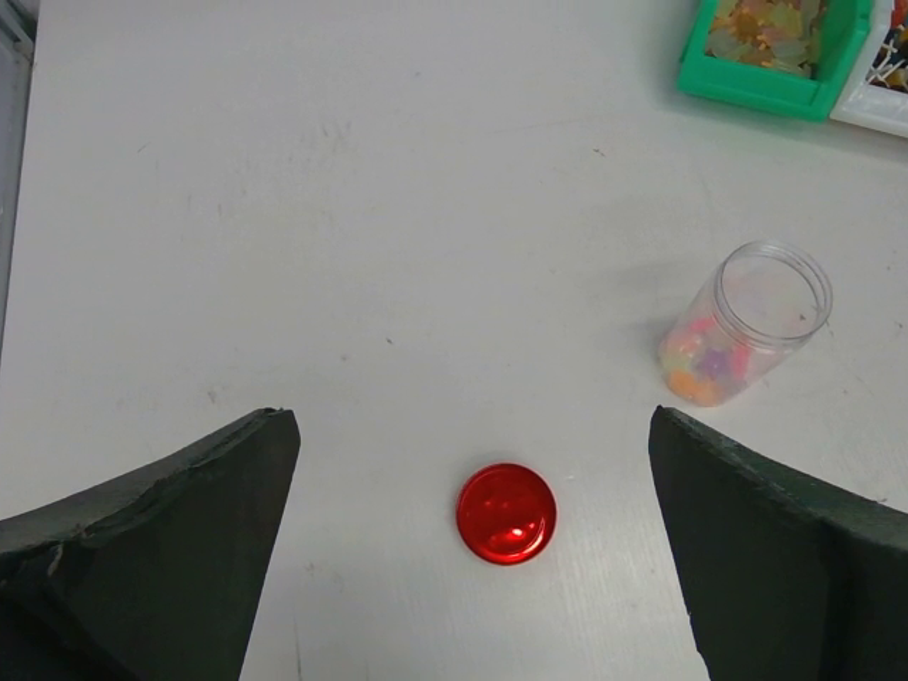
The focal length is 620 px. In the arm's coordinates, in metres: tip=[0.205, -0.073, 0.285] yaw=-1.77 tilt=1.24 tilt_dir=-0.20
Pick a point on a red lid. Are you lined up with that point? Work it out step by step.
Red lid: at (507, 511)
Spot straight below the gripper: (481, 522)
Offset right in the image: about 0.016 m
Offset up in the image: about 0.006 m
Image right, in the arm's axes = (cos(yaw), sin(yaw)) = (cos(-1.77), sin(-1.77)) = (-0.198, -0.980)
Image up, in the arm's axes = (-sin(yaw), cos(yaw)) = (0.980, -0.198)
Move = offset right * image right + offset up * image up = 0.016 * (-0.198, -0.980) + 0.006 * (0.980, -0.198) = (0.003, -0.017) m
Target = tip + move = (0.205, -0.073) + (0.003, -0.017) = (0.208, -0.090) m
Distance to move = sqrt(0.003^2 + (-0.017)^2) = 0.017 m
Lined up (within 0.02 m)? 0.017 < 0.02, so yes
